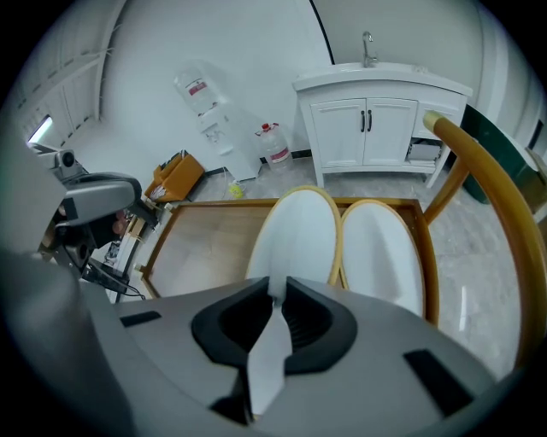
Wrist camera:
How much larger is the depth of the spot at x=173, y=163 than that of the spot at x=358, y=277?
A. 293.3 centimeters
B. 142.5 centimeters
C. 69.2 centimeters
D. 33.6 centimeters
Answer: B
Between the spot at x=175, y=201 and the slipper located at x=298, y=235, what's closest to the camera?
A. the spot at x=175, y=201
B. the slipper located at x=298, y=235
Answer: B
how far between the slipper located at x=298, y=235 and the spot at x=266, y=141
A. 118.1 centimeters
B. 210.5 centimeters
Answer: A
What is the distance between the camera and the spot at x=266, y=141?
A. 107.5 centimeters
B. 61.2 centimeters
C. 34.8 centimeters
Answer: A
i need the depth for the spot at x=226, y=231
A. 26.9 centimeters
B. 139.5 centimeters
C. 80.5 centimeters
D. 46.5 centimeters
Answer: A
